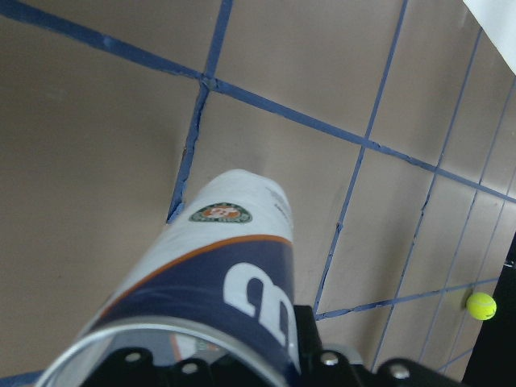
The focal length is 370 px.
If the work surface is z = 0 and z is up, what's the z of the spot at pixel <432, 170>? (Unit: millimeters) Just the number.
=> 0
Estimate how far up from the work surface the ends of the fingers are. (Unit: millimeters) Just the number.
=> 170
